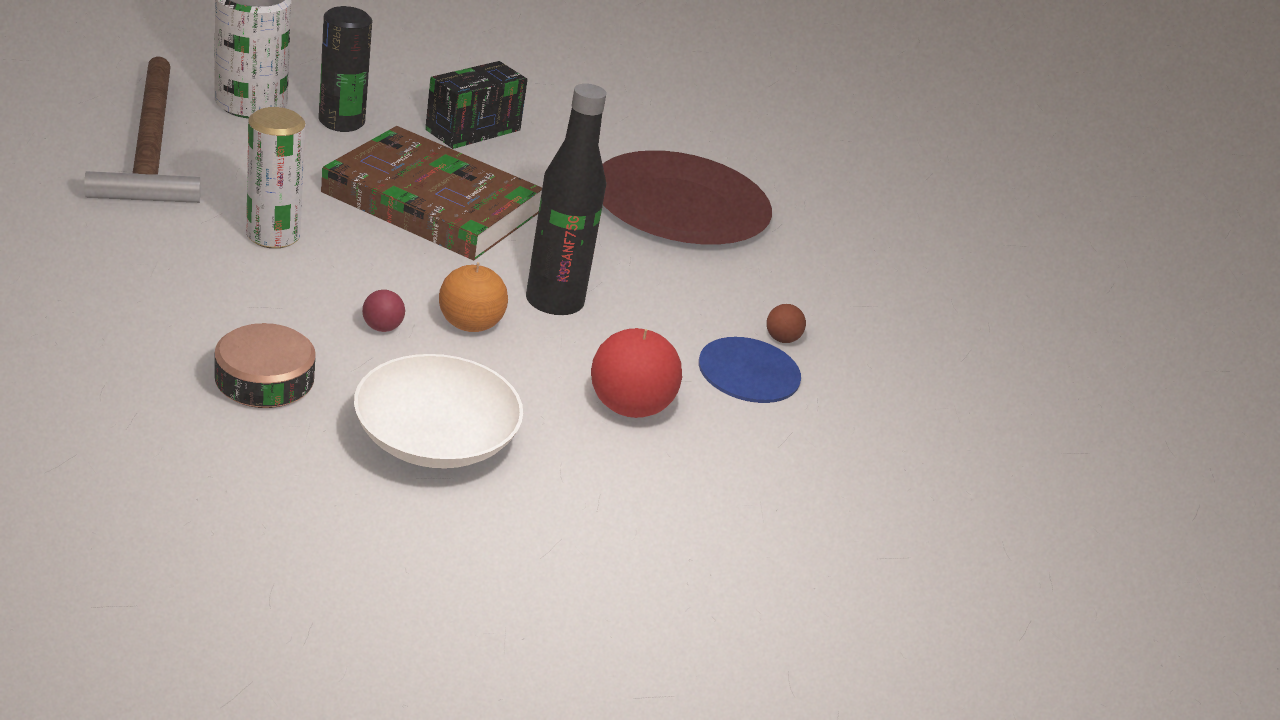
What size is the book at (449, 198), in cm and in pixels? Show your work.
True size ≈ 20.3 cm
Endpoints: (345, 154), (517, 228)
Size in the image = √((517 - 345)² + (228 - 154)²) = 187 px
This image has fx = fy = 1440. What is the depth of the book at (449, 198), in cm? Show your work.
Depth = focal length · true size / size in the image = 1440 · 20.3 / 187 = 156.3 cm
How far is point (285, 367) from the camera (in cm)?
123.7
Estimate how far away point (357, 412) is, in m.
1.20
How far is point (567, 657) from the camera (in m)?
1.07
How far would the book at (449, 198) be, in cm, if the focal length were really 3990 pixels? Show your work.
Depth = focal length · true size / size in the image = 3990 · 20.3 / 187 = 433.1 cm
